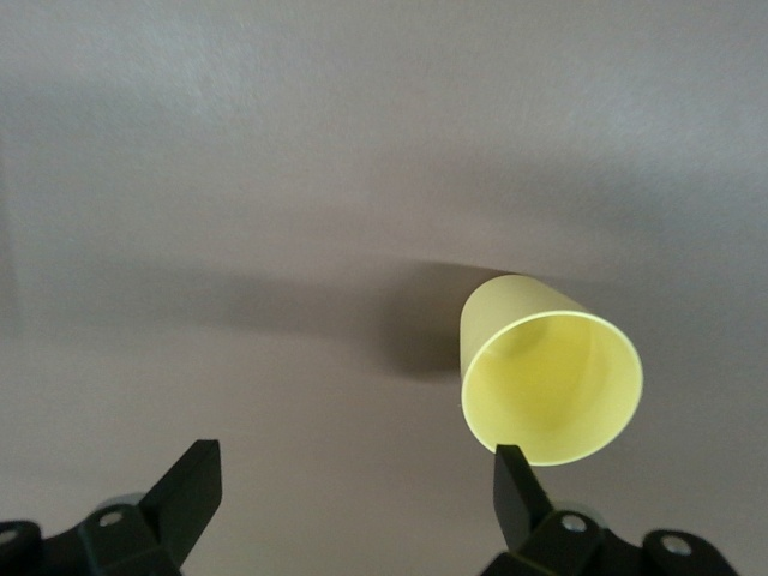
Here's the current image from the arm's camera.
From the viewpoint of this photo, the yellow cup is 25.3 cm away.
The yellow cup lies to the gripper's right.
